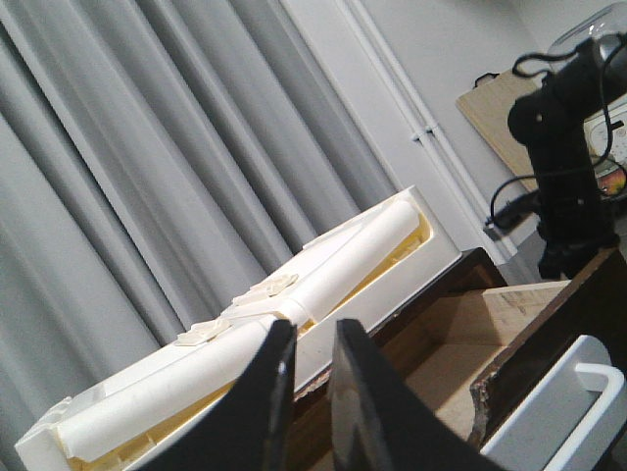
Going by depth from the camera, is the surface at <427, 450> the nearer one relative to the surface at <263, 80>? (yes/no)
=> Yes
Of the two, the surface at <94, 422> and the surface at <151, 303>, which is closest to the camera?
=> The surface at <94, 422>
Say which is nearer to the lens: the surface at <67, 255> or the surface at <224, 58>.
=> The surface at <67, 255>
